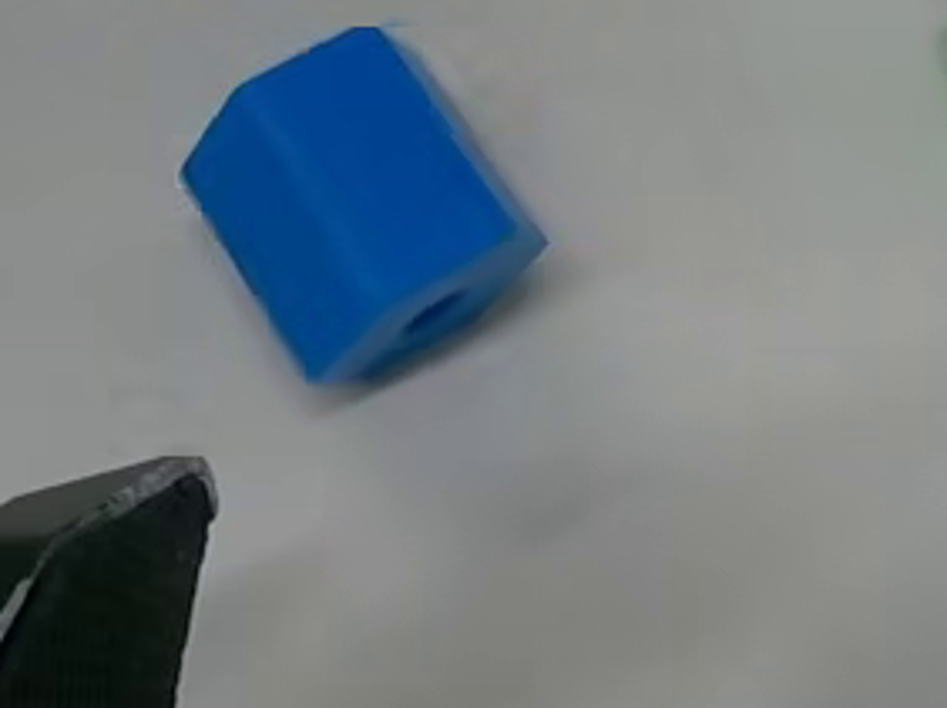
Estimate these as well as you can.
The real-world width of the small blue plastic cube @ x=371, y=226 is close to 0.029m.
